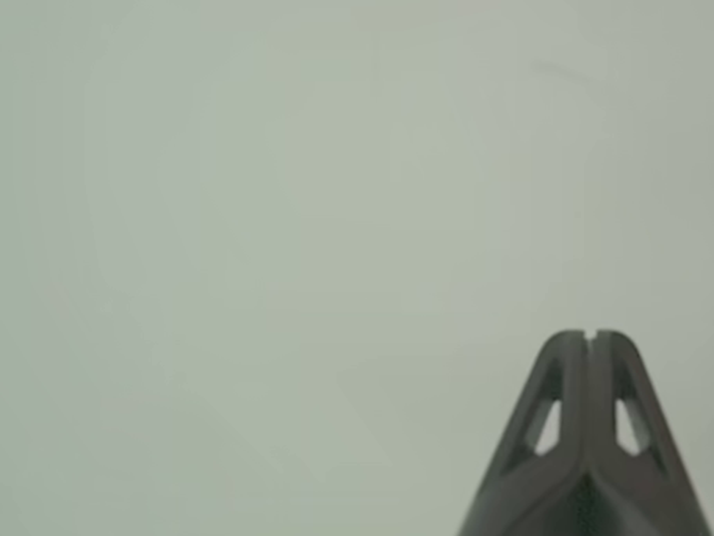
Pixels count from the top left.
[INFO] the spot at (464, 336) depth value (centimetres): 65
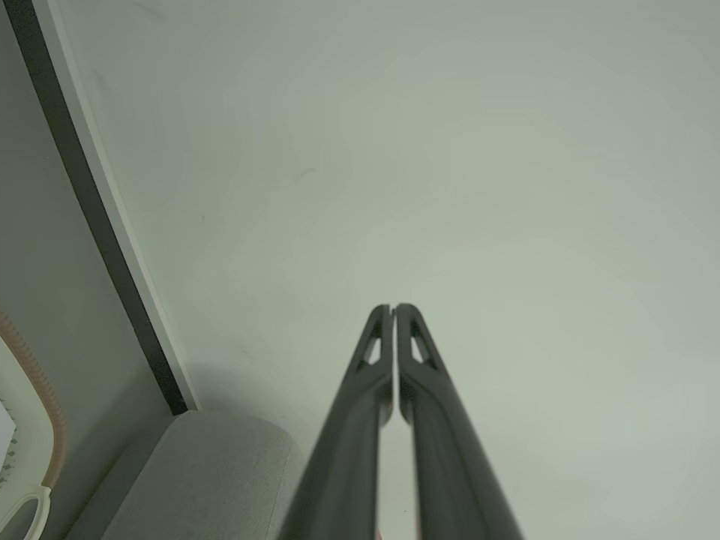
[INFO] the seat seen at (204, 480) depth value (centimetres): 57
